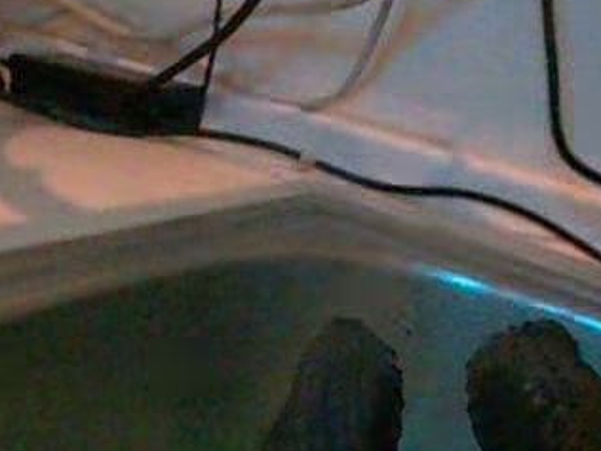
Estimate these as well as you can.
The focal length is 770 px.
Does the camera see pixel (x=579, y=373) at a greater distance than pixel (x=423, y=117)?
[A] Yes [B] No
[B] No
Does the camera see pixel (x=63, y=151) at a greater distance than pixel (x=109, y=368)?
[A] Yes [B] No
[A] Yes
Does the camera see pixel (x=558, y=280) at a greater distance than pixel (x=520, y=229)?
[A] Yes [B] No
[B] No
